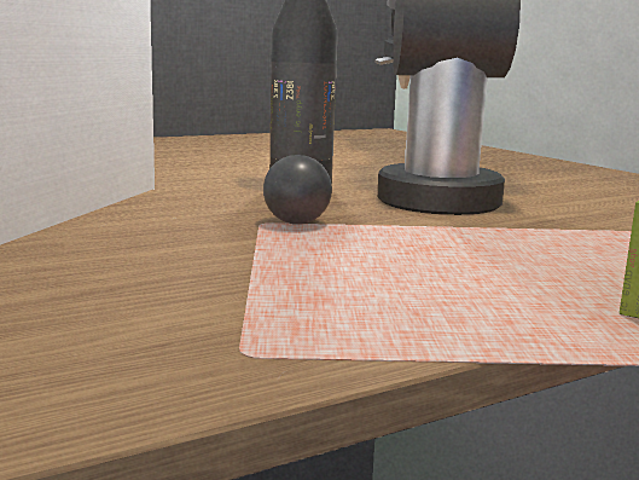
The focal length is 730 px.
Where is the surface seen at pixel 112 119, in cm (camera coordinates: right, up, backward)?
(-21.6, 12.7, -75.5)

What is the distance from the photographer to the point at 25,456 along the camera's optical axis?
0.299m

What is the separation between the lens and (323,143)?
842 mm

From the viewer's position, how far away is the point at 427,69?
2.529ft

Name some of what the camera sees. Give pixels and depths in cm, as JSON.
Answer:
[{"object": "ball", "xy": [297, 189], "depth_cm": 66.8}, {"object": "bottle", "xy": [303, 61], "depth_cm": 80.9}]

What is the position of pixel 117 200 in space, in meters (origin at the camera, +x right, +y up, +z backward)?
(-0.219, 0.043, -0.780)

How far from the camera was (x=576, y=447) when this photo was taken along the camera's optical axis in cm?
207.7

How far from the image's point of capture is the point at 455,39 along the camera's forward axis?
0.742 m

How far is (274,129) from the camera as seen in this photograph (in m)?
0.845

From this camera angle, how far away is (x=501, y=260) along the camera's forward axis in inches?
23.93

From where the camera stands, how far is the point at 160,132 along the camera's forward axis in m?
1.324
